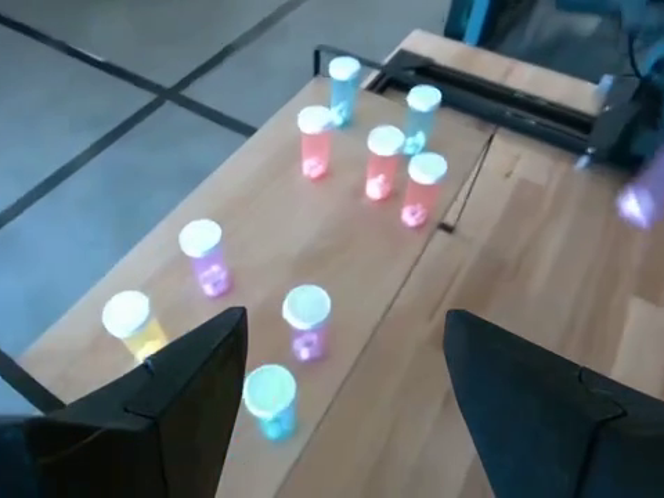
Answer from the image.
**Question:** If a robot told to pick up whichever of the pink medicine bottle near [202, 233] or the blue bottle near [343, 68] is on the left grabbed the wrong one, which did it grab?
**Answer:** The blue bottle.

**Question:** Would moving the blue bottle near [343, 68] rightward in the camera view bring it horizontally closer to the pink medicine bottle near [202, 233]?
**Answer:** No.

